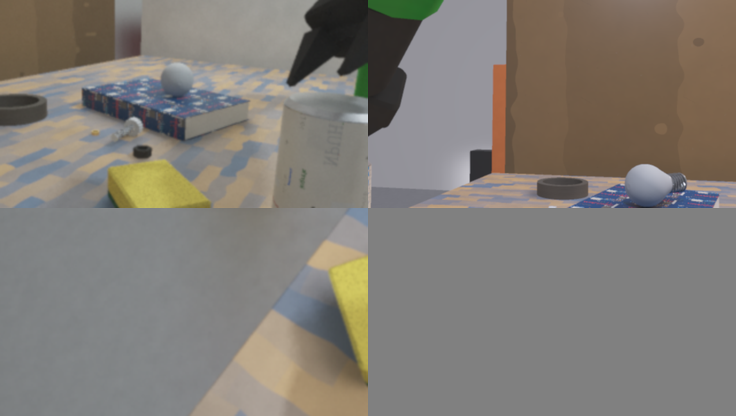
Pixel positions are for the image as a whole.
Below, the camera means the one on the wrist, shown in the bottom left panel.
Work out which of the spot at column 296, row 317 and the spot at column 245, row 320 is closer to the camera.

The spot at column 296, row 317.

Compute the depth of the spot at column 118, row 375 in camera coordinates. Round it.

148cm.

Could you estimate how far the spot at column 51, row 393 is from the camera? Round it.

157cm.

Not the pixel distance, the real one: how far is the spot at column 118, row 375 from the spot at column 296, row 317? Round it.

127cm.

How far do you reckon the spot at column 51, row 393 is from the spot at column 245, row 320? Round it.

69cm.

